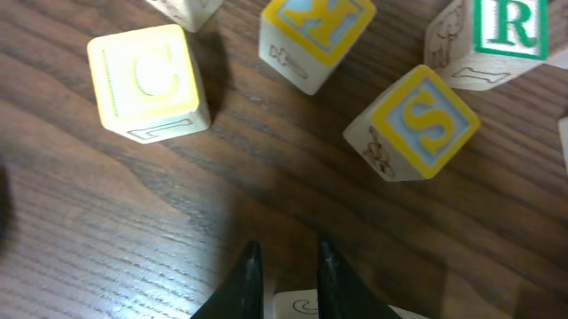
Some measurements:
Q: Along the line the hand is pointing, how far ahead of the fingertips does the yellow cube at (411,131) lie (centimetres)?
A: 1.9 cm
Q: The gripper should point straight at the yellow cube at (411,131). How far must it move in each in-plane direction?
[A] 4.4 cm to the right / 3.9 cm up
[B] 4.4 cm to the left / 3.9 cm up
[C] 4.4 cm to the left / 3.9 cm down
[D] 4.4 cm to the right / 3.9 cm down
A: A
